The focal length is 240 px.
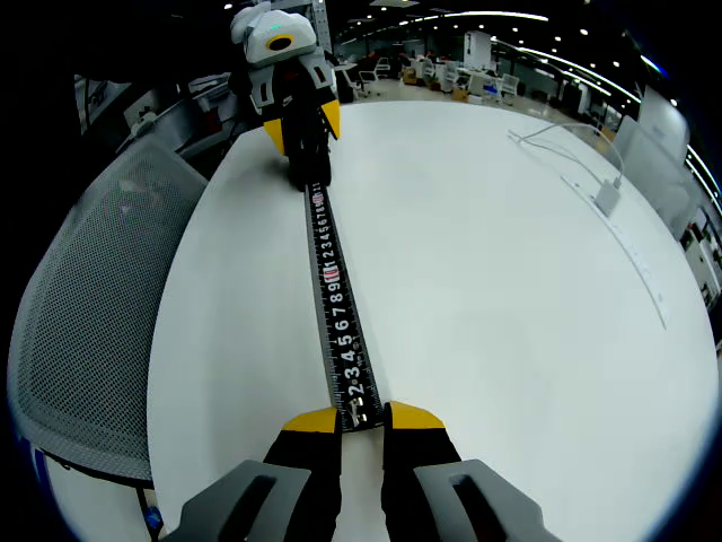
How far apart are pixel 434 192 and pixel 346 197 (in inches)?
3.50

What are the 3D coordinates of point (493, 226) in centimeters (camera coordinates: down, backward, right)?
(-5.6, -19.1, 11.8)

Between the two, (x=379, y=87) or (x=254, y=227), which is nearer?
(x=254, y=227)

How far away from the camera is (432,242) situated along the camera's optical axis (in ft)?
0.612

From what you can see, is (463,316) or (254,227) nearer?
(463,316)

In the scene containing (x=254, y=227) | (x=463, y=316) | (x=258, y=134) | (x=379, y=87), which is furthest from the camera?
(x=379, y=87)

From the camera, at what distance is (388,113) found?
36.1 centimetres

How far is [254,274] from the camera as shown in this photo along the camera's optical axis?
186mm

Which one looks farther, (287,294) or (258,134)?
(258,134)

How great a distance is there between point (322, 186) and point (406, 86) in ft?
15.984

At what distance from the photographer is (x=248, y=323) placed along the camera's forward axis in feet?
0.531

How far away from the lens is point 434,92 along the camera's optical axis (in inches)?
121.55

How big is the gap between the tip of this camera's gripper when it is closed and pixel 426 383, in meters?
0.034

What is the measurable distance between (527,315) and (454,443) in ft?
0.337

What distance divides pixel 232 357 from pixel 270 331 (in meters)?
0.035

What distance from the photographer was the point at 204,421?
0.122 meters

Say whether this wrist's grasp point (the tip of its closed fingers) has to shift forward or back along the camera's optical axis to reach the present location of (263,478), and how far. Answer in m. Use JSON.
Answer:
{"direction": "back", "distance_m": 0.080}

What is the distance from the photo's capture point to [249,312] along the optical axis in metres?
0.167

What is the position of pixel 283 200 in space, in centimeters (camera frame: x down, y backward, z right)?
(-9.3, -23.5, -8.7)

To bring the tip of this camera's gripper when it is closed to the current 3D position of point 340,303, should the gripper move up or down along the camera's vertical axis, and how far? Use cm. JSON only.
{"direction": "up", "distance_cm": 5.2}

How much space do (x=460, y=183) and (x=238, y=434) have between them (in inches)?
11.80

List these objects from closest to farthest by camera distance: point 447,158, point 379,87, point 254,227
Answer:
point 254,227 < point 447,158 < point 379,87

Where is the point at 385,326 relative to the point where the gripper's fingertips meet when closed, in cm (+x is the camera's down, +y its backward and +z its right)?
(-3.6, -2.7, 0.9)

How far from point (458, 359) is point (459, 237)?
4.04 inches

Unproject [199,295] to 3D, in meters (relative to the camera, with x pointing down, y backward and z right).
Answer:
(0.007, -0.181, -0.151)

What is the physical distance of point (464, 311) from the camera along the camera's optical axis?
15.3cm

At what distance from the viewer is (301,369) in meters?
0.141
